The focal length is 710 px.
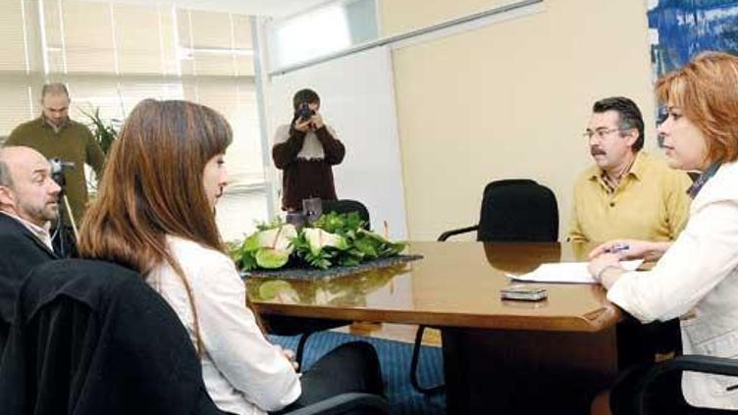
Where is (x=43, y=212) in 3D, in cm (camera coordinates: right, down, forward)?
(-117, 2, 260)

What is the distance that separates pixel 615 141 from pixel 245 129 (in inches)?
179

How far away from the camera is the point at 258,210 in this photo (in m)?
6.82

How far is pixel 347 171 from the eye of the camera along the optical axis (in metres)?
5.88

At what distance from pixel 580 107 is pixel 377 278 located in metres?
2.64

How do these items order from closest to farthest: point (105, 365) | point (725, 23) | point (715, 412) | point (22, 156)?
point (105, 365) → point (715, 412) → point (22, 156) → point (725, 23)

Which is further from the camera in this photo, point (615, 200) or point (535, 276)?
point (615, 200)

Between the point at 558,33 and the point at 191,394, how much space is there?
3747 mm

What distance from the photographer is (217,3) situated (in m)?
5.83

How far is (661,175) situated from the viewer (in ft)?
8.64

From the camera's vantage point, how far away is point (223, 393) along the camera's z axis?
4.29ft

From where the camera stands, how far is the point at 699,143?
4.70 feet

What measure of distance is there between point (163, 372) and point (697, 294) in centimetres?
94

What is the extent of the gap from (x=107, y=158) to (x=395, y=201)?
13.9ft

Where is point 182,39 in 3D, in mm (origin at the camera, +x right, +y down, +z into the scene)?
(-1664, -1495, 6420)

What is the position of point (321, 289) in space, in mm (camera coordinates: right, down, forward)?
(-129, 224, 1938)

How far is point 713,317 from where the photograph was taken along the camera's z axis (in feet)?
4.45

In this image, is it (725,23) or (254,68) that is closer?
(725,23)

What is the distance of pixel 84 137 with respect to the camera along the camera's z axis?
15.9ft

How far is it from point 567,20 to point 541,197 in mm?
1412

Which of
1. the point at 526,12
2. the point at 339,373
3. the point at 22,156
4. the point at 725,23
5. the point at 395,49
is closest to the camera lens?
the point at 339,373

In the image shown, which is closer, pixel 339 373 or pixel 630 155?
pixel 339 373

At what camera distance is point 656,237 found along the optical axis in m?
2.58
